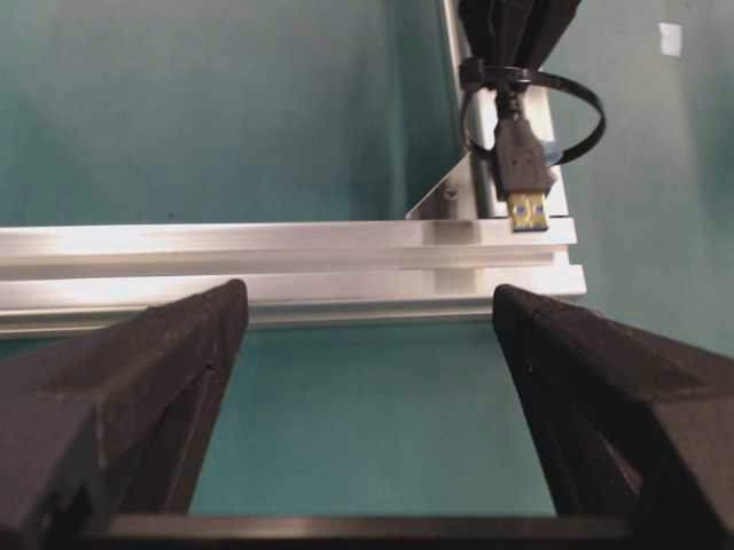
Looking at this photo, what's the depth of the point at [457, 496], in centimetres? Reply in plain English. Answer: From where the picture was taken, the point at [457, 496] is about 25.5 cm away.
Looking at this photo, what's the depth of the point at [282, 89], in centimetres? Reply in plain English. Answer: From where the picture was taken, the point at [282, 89] is about 30.5 cm away.
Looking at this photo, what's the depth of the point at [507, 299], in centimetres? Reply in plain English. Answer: From where the picture was taken, the point at [507, 299] is about 15.6 cm away.
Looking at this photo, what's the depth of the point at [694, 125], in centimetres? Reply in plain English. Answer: From where the picture was taken, the point at [694, 125] is about 33.0 cm away.
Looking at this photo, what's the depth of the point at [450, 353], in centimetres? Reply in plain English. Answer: From where the picture was taken, the point at [450, 353] is about 27.4 cm away.
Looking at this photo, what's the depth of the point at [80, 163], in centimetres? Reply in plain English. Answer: From where the picture was taken, the point at [80, 163] is about 28.0 cm away.
